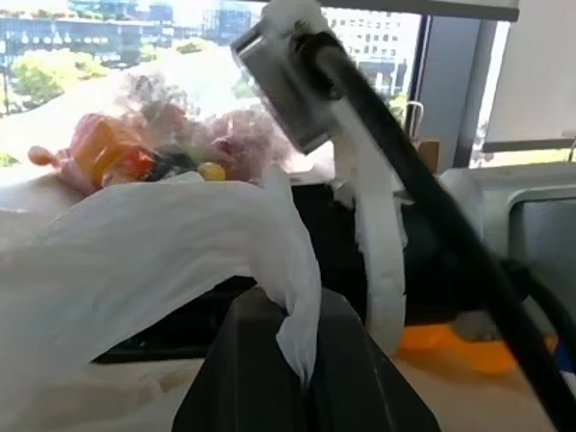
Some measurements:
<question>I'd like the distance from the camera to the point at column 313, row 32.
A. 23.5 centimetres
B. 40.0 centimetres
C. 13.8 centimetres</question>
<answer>C. 13.8 centimetres</answer>
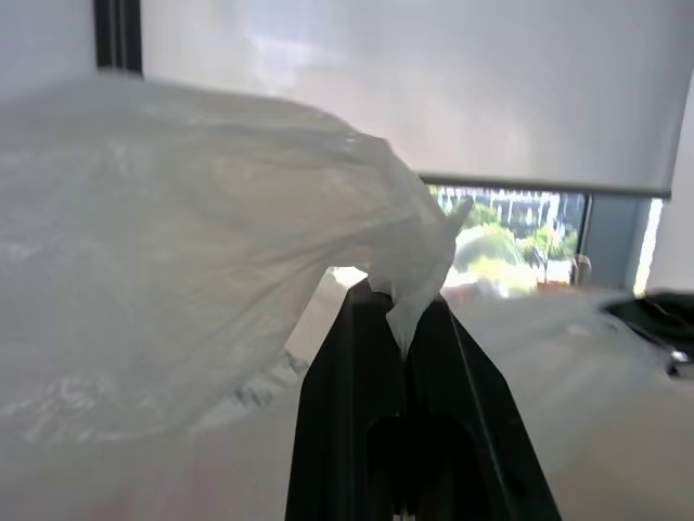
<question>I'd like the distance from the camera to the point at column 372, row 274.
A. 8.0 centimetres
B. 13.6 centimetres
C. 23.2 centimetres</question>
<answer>A. 8.0 centimetres</answer>
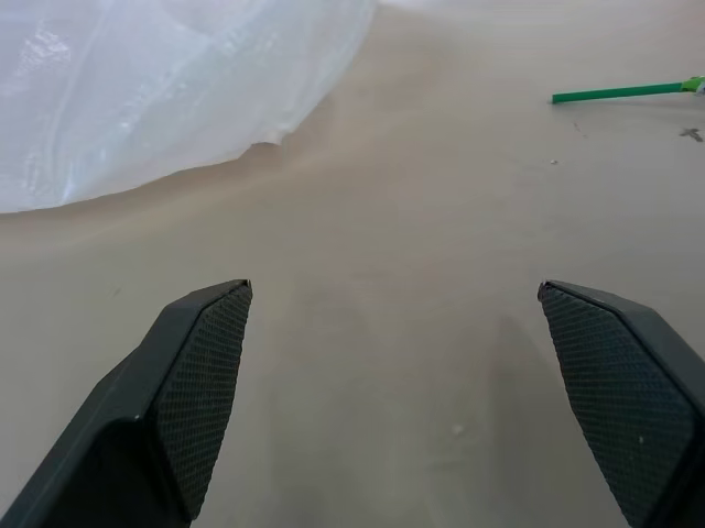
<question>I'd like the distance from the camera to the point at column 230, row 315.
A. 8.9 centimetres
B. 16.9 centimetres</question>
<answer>A. 8.9 centimetres</answer>
